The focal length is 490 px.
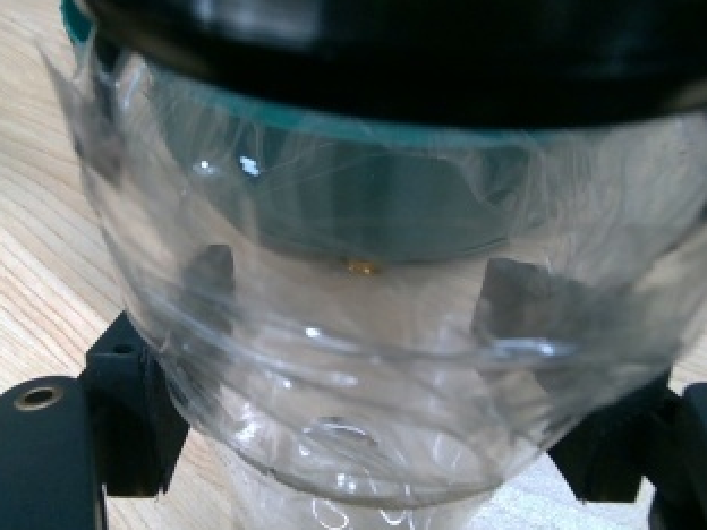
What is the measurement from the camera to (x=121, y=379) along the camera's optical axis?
2.60 inches

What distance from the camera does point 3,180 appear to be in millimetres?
247

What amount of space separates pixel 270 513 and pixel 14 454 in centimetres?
10.0

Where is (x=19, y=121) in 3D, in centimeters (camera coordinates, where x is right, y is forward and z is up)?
(-20.4, 28.2, 8.8)

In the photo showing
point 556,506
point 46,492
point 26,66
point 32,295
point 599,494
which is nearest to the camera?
point 46,492

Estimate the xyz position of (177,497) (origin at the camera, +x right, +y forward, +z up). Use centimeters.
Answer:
(-5.6, 15.3, -7.5)

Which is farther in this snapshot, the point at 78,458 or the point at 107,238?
the point at 107,238

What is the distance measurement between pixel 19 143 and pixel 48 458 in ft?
0.939

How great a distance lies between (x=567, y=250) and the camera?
217 mm

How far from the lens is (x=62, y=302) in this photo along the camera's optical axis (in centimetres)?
19.8

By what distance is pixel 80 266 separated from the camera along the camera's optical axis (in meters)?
0.212

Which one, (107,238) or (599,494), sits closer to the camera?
(599,494)

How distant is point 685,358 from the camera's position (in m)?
0.199

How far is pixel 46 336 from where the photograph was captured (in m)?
0.187

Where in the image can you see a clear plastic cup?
(397, 334)

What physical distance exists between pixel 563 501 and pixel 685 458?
0.114 m

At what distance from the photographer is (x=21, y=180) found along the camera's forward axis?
24.8cm
